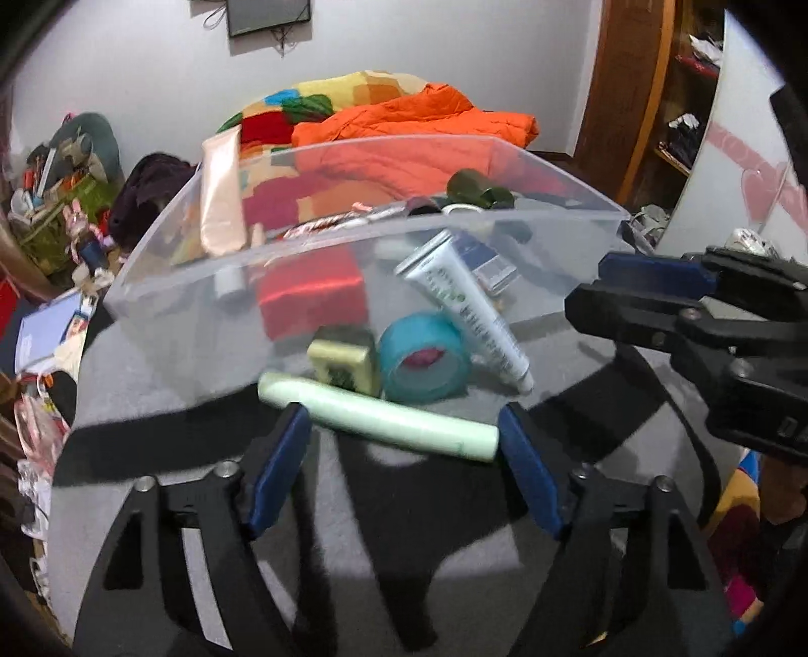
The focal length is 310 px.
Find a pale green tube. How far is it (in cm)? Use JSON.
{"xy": [391, 423], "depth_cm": 11.9}
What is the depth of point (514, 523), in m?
0.10
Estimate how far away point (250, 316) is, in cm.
11.3
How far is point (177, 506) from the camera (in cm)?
5.7
